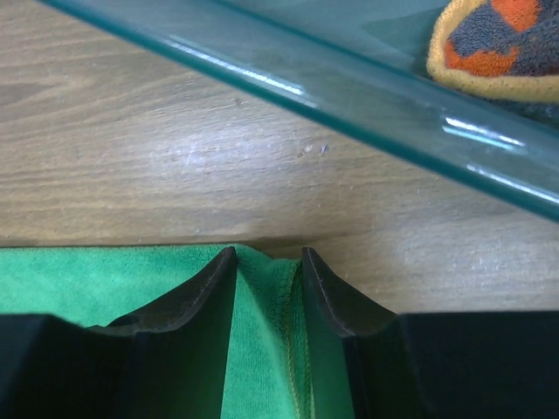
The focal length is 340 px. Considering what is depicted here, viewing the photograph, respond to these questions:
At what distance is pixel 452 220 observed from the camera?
0.142 metres

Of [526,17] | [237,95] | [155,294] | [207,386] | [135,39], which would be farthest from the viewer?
[155,294]

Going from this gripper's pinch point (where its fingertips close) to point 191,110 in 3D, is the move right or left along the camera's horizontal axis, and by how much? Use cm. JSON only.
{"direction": "left", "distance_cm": 3.6}

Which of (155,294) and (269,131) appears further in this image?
(155,294)

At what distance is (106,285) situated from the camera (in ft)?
0.595

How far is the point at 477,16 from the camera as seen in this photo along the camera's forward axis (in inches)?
4.72

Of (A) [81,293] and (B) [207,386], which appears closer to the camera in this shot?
(B) [207,386]

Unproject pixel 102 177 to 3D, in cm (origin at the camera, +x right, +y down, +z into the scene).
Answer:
(-9.2, -1.7, 17.5)

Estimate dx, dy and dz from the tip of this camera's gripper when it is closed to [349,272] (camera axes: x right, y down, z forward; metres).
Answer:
(0.037, 0.008, 0.007)

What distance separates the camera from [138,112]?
0.164 meters

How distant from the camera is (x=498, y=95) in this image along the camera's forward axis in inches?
3.32

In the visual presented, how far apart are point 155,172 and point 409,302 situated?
13.4 centimetres

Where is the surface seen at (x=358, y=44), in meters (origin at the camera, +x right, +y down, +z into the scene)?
(0.031, -0.068, 0.138)

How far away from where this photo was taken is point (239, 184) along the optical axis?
6.28 inches

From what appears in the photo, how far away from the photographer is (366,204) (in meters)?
0.149

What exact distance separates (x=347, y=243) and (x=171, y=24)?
11.2 cm

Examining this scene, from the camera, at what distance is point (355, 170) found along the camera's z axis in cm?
14.7

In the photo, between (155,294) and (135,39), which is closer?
(135,39)

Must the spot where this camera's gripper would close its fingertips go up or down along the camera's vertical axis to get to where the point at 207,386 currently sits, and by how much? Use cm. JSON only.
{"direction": "down", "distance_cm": 2.7}

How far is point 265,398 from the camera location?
0.556ft

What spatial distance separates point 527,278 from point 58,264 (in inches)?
9.00

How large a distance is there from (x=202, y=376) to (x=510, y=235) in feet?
0.423

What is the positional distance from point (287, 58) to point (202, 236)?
11.9 cm

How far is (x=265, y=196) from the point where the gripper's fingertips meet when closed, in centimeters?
2.8

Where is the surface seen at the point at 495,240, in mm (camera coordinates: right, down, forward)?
(88, 12, 140)

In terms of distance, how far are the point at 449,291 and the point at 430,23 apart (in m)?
0.110

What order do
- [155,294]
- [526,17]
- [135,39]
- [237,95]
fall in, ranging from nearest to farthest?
[135,39] → [526,17] → [237,95] → [155,294]
